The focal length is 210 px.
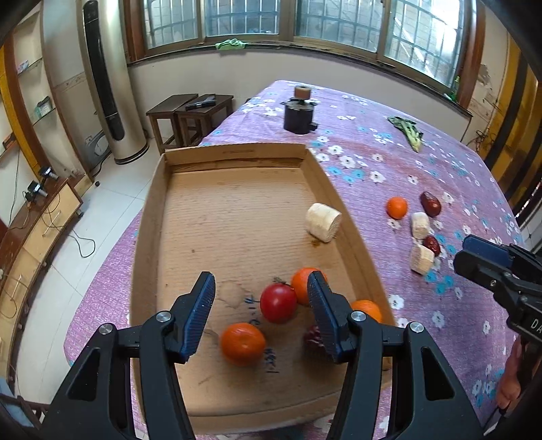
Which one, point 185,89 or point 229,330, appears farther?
point 185,89

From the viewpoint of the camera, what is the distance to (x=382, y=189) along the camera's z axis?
0.947ft

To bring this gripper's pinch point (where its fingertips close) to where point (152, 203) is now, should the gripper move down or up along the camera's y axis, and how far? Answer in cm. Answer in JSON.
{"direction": "up", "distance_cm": 5.4}

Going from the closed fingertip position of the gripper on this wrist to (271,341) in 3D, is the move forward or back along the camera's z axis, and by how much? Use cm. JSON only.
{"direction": "forward", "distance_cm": 2.3}

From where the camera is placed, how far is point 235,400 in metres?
0.120

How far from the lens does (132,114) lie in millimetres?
1381

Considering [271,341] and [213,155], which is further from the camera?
[213,155]

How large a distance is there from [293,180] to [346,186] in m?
0.082

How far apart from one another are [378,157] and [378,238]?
19.1 cm

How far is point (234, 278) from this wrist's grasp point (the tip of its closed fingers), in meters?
0.064

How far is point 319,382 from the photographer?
0.431 feet

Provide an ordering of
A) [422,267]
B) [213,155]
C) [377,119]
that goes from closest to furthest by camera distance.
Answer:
1. [422,267]
2. [213,155]
3. [377,119]

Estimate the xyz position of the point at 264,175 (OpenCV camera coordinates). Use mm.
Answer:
(5, -65, 285)

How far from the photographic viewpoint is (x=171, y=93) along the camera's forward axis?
138.6 cm

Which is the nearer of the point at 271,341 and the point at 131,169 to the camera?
the point at 271,341

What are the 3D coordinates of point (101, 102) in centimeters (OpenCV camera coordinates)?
(-126.2, -94.8, 108.2)

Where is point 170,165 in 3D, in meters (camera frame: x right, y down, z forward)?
(-0.124, -0.078, 0.263)

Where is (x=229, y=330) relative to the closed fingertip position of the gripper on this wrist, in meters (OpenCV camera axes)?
(-0.022, 0.044, 0.006)

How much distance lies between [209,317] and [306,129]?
0.362 metres

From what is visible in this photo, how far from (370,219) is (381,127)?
0.353 meters

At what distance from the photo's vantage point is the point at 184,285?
0.178 metres

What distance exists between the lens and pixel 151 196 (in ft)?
0.671

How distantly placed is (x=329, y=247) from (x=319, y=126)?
300mm

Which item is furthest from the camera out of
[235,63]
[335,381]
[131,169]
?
[131,169]

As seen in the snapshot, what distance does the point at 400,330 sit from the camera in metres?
0.066

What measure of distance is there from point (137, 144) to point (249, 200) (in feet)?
6.053

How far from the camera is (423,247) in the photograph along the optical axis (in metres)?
0.191
